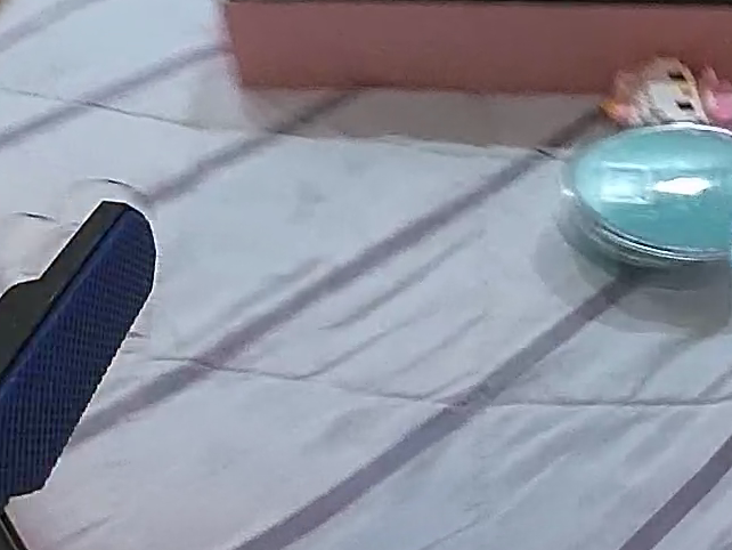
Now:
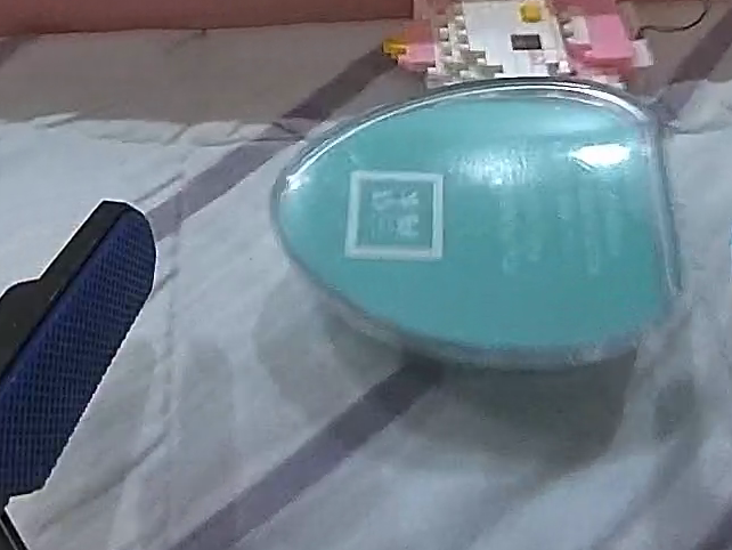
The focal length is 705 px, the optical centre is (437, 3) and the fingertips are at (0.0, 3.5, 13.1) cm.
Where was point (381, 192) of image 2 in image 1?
[621, 174]
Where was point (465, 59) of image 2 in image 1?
[651, 113]
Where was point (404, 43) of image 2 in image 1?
[612, 105]
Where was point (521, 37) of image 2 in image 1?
[682, 102]
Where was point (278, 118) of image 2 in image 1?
[537, 145]
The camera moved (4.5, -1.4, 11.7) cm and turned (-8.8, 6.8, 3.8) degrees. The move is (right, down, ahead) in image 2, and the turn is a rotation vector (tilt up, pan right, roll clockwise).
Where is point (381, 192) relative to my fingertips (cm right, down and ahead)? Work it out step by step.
In image 1: (621, 174)
Lens distortion: too large to triangulate
Estimated depth ~ 11.7 cm
Right of the camera = (x - centre x) * depth / focal length = (381 - 437) * 11.7 / 705 = -0.9 cm
Down from the camera = (y - centre y) * depth / focal length = (192 - 3) * 11.7 / 705 = 3.1 cm
From the fingertips = (right, down, depth) - fingertips = (-0.9, 3.1, 11.7) - (0.0, 3.5, 13.1) = (-0.9, -0.4, -1.4) cm
Between the fingers? yes
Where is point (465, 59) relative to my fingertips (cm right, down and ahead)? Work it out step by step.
In image 1: (651, 113)
Lens distortion: too large to triangulate
Estimated depth ~ 14.6 cm
Right of the camera = (x - centre x) * depth / focal length = (465 - 437) * 14.6 / 705 = 0.6 cm
Down from the camera = (y - centre y) * depth / focal length = (59 - 3) * 14.6 / 705 = 1.2 cm
From the fingertips = (right, down, depth) - fingertips = (0.6, 1.2, 14.6) - (0.0, 3.5, 13.1) = (0.6, -2.3, 1.5) cm
Between the fingers? no
